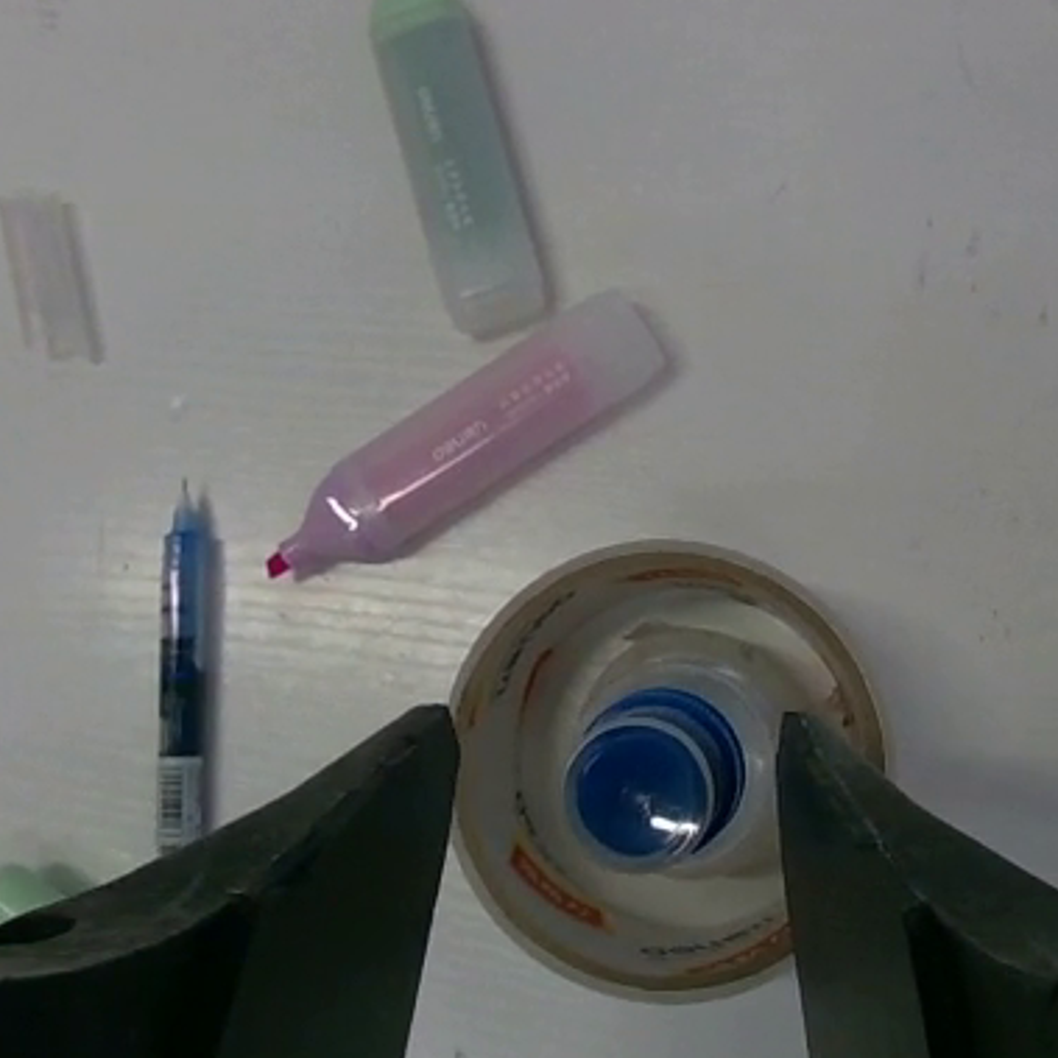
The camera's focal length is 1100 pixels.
**Question:** Length of the pink marker @ (475, 439) (longest side)? No need to be exact. Answer in a sentence.
**Answer:** The physical length of the pink marker @ (475, 439) comes to roughly 11 cm.

**Question:** Does a 1 cm opening suffice to grasp the pink marker @ (475, 439) across its width?
**Answer:** no

**Question:** which one is more distant the green marker @ (453, 163) or the tape roll
Answer in a sentence.
**Answer:** Of the pair the green marker @ (453, 163) and the tape roll, the one farther out is the green marker.

**Question:** I'd like the distance from the camera to the blue pen. No need to be exact. Answer in a sentence.
**Answer:** Measured from the camera, the blue pen is 26 cm away.

**Question:** how far away is the blue pen @ (177, 662) from the tape roll @ (637, 961)
No need to be exact. Answer in a sentence.
**Answer:** From the tape roll to the blue pen it is 13 cm.

